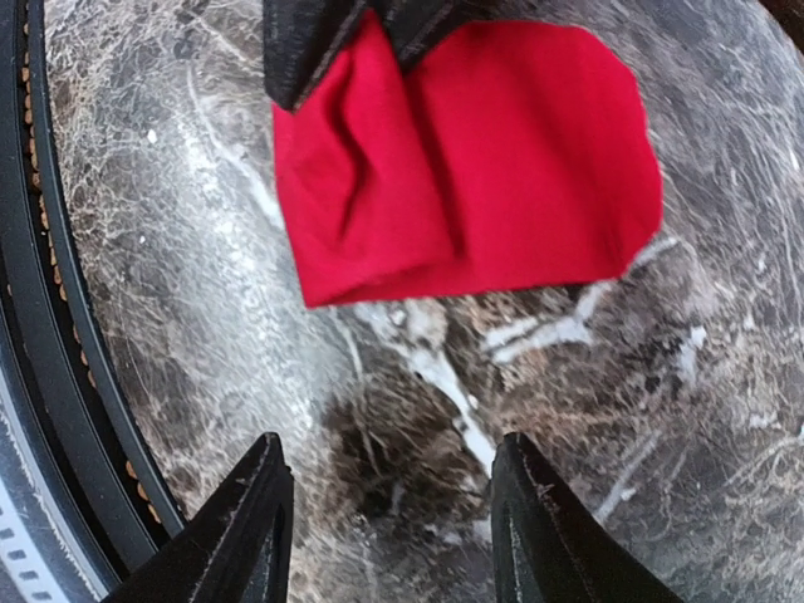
**Find the distance between the red sock and the camera.
A. 64mm B. 190mm C. 110mm**
C.

**Check whether the red sock lies right of the TCP.
A. Yes B. No**
A.

